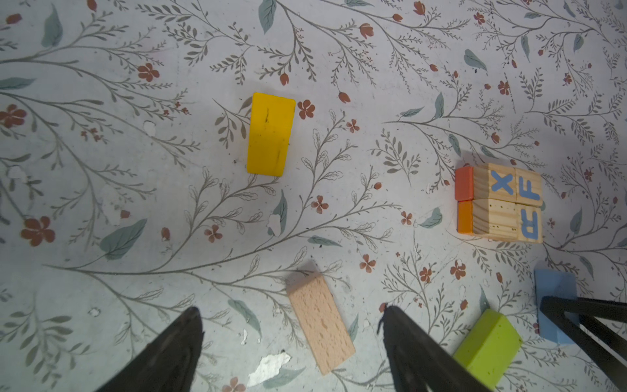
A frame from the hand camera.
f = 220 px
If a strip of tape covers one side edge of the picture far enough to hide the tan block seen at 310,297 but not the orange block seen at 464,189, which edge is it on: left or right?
left
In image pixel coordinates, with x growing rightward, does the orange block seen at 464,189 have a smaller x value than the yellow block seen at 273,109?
no
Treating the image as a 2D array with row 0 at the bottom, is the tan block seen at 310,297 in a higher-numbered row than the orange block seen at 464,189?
no
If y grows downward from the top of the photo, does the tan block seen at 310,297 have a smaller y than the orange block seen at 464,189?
no
